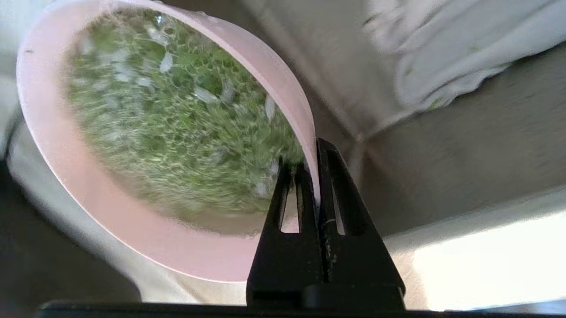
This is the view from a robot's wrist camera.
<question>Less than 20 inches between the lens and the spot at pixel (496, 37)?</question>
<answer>yes</answer>
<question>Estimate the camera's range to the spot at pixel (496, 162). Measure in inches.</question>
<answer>~10.3 inches</answer>
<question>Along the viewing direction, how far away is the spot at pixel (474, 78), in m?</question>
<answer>~0.333 metres</answer>
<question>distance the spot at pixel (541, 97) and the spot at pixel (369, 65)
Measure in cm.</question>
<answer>~18.5 centimetres</answer>
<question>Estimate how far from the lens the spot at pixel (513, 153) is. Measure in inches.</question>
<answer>~10.0 inches</answer>
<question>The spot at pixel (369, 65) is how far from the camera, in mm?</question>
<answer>~378 millimetres</answer>
